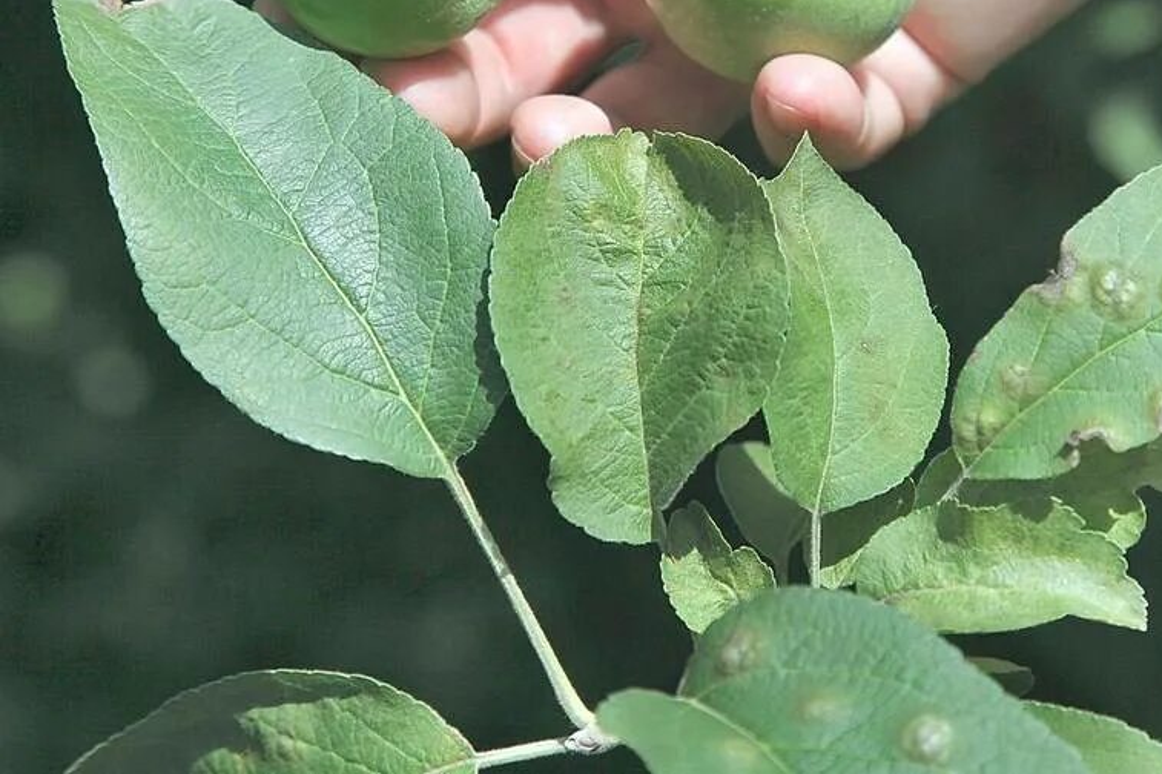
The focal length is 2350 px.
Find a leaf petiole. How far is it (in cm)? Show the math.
Position in the image: (524, 613)
Edge pixels: (450, 464), (602, 748)
Span in the image = sqrt((602 - 450)^2 + (748 - 464)^2) = 322 px
Actual span ≈ 3.8 cm
Depth = focal length * actual span / span in the image = 2350 * 3.8 / 322 = 27.7 cm
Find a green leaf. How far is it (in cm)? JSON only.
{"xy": [287, 223], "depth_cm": 28.0}
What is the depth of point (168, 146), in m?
0.276
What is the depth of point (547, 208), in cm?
27.1
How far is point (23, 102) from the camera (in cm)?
48.1
